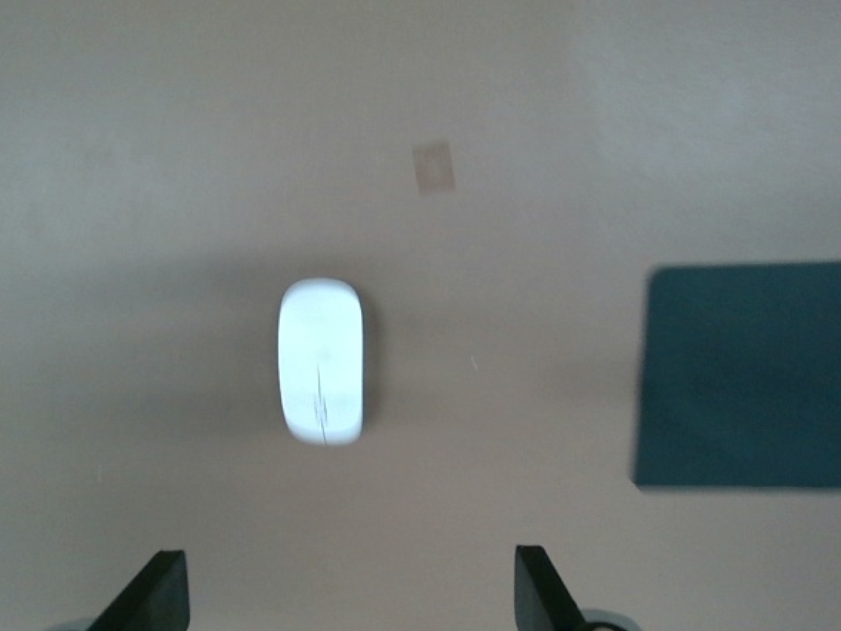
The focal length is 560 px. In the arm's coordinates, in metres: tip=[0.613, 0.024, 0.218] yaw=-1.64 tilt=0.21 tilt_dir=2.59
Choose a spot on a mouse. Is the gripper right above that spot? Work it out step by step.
Mouse: at (321, 350)
Where the gripper would land: (406, 347)
Gap right in the image: about -0.057 m
Gap up in the image: about 0.001 m
Image right, in the arm's axes = (cos(yaw), sin(yaw)) = (cos(-1.64), sin(-1.64)) = (-0.069, -0.998)
Image up, in the arm's axes = (-sin(yaw), cos(yaw)) = (0.998, -0.069)
Move = gap right * image right + gap up * image up = -0.057 * (-0.069, -0.998) + 0.001 * (0.998, -0.069) = (0.005, 0.057) m
Goal = tip + move = (0.613, 0.024) + (0.005, 0.057) = (0.618, 0.081) m
Length of the move = sqrt(0.005^2 + 0.057^2) = 0.057 m
Lined up (within 0.02 m)? 0.057 >= 0.02, so no
